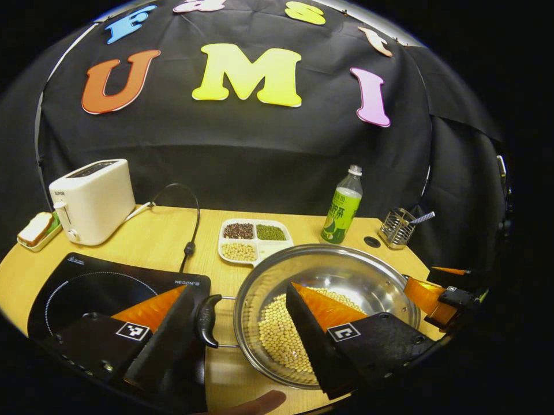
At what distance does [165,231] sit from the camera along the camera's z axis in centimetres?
35.3

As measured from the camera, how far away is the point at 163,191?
1.636ft

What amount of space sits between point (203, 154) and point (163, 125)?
17.3 centimetres

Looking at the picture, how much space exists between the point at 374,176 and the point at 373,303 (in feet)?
1.769

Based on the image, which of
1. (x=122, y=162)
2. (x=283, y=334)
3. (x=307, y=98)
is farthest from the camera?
(x=307, y=98)

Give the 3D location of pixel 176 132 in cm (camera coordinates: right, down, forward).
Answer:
(-28.7, -26.0, 44.7)

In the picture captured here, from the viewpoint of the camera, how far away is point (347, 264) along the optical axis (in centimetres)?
27.0

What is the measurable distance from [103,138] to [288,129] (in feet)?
2.032

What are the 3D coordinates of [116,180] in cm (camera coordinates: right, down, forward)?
(-36.3, -7.5, 30.1)

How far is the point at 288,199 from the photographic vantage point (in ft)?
2.076

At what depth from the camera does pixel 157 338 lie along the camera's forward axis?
0.180 ft

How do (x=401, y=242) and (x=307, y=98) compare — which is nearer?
(x=401, y=242)

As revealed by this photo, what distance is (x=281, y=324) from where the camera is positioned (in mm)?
184

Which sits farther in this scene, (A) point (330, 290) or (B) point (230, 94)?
(B) point (230, 94)

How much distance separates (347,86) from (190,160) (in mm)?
616

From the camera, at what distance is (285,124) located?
52.5 cm

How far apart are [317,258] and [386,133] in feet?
2.050

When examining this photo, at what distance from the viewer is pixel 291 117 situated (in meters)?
0.519

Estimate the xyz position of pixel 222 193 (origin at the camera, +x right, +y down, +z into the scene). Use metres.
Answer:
(-0.170, -0.049, 0.560)

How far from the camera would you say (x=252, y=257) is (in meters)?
0.308

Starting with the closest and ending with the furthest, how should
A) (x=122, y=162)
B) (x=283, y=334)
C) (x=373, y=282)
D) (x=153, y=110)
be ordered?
(x=283, y=334) < (x=373, y=282) < (x=122, y=162) < (x=153, y=110)

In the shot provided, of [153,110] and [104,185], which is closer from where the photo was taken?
[104,185]

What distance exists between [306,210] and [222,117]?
453 millimetres
